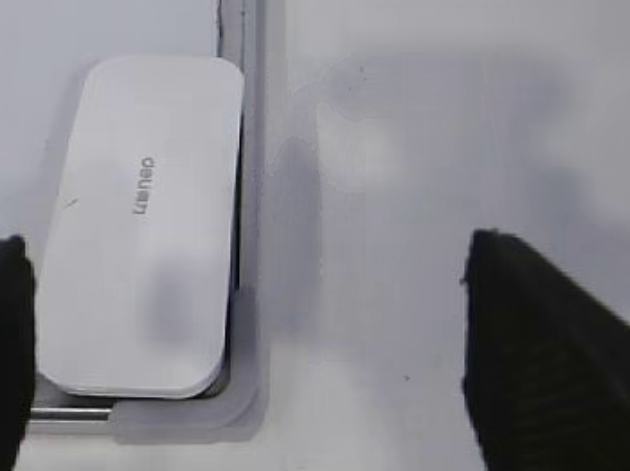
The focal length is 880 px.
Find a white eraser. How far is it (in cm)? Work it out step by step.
Pixel: (135, 259)
Edge pixels: (52, 219), (232, 231)
Span in the image = √((232 - 52)² + (231 - 219)²) = 180 px
True span ≈ 6.0 cm
Depth = focal length · true span / span in the image = 880 · 6.0 / 180 = 29.3 cm
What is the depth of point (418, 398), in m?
0.301
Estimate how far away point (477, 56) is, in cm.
38.7
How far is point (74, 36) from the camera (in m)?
0.388
